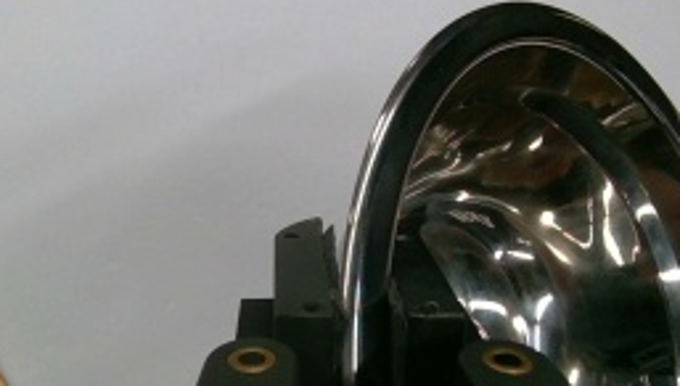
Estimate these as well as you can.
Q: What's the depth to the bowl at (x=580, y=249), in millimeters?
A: 177 millimeters.
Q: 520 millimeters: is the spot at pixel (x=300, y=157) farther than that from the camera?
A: No.
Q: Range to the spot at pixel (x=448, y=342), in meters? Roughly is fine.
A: 0.08 meters.
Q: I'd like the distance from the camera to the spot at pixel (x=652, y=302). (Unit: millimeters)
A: 173 millimeters.
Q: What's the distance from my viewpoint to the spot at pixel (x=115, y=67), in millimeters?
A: 235 millimeters.
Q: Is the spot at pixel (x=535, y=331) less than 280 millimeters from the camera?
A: Yes.
